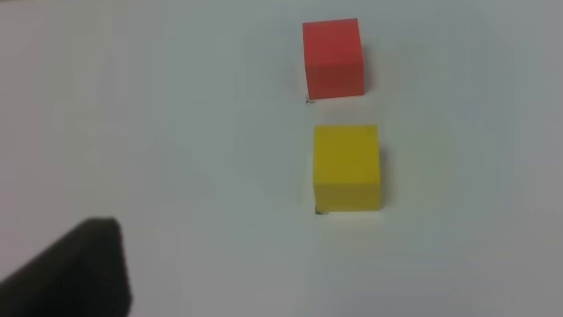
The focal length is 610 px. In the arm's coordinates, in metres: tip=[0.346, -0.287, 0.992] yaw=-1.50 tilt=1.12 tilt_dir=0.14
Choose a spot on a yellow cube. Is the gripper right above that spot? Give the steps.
Yellow cube: pixel (348, 167)
Where the gripper would land: below the picture
Error right in the picture ~ -0.006 m
Error up in the picture ~ 0.142 m
Picture right, in the arm's axes = (cos(yaw), sin(yaw)) = (cos(-1.50), sin(-1.50)) = (0.071, -0.997)
Picture up, in the arm's axes = (-sin(yaw), cos(yaw)) = (0.997, 0.071)
Move = error right * picture right + error up * picture up = -0.006 * (0.071, -0.997) + 0.142 * (0.997, 0.071) = (0.141, 0.016) m
New position = tip + move = (0.346, -0.287) + (0.141, 0.016) = (0.487, -0.271) m
Distance to move = sqrt(0.141**2 + 0.016**2) = 0.142 m
Lined up (within 0.02 m)? 0.142 >= 0.02, so no
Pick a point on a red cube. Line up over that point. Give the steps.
Red cube: pixel (331, 56)
Where the gripper would land: below the picture
Error right in the picture ~ -0.013 m
Error up in the picture ~ 0.225 m
Picture right, in the arm's axes = (cos(yaw), sin(yaw)) = (cos(-1.50), sin(-1.50)) = (0.071, -0.997)
Picture up, in the arm's axes = (-sin(yaw), cos(yaw)) = (0.997, 0.071)
Move = error right * picture right + error up * picture up = -0.013 * (0.071, -0.997) + 0.225 * (0.997, 0.071) = (0.223, 0.029) m
New position = tip + move = (0.346, -0.287) + (0.223, 0.029) = (0.569, -0.258) m
Distance to move = sqrt(0.223**2 + 0.029**2) = 0.225 m
Lined up before the move (within 0.02 m)? 0.225 >= 0.02, so no
